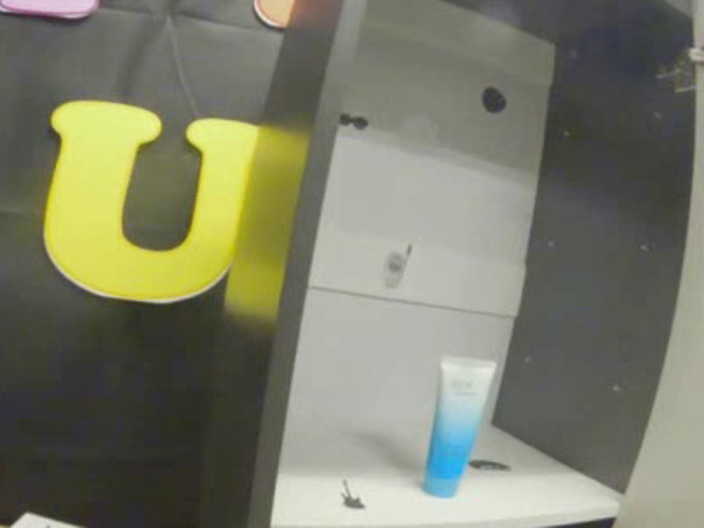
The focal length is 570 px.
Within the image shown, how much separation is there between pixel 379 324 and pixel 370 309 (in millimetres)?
27

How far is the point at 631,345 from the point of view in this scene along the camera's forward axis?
559 mm

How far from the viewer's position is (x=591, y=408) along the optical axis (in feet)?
1.954

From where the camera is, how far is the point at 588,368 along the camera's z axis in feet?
2.030

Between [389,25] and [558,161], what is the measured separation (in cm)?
32.3

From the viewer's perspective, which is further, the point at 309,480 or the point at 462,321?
the point at 462,321

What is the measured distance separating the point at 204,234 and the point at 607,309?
0.600m

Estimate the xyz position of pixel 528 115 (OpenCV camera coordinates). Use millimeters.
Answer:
(265, -257, 789)

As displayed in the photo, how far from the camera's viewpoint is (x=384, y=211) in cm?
72.4

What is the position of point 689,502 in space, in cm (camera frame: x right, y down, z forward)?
(31.9, 25.1, 41.2)

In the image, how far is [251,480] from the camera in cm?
35.6

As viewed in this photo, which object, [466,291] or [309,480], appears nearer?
[309,480]

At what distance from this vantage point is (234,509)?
403 mm

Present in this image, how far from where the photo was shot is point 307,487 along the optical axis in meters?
0.455

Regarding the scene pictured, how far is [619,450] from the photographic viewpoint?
1.751 feet

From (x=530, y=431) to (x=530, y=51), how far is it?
0.643 meters

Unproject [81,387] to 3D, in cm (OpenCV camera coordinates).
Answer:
(-43.9, 22.0, 80.5)

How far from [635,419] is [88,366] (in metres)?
0.783

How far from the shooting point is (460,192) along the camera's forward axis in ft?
2.480

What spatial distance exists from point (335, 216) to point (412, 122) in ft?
0.601

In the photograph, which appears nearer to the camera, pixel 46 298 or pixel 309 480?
pixel 309 480
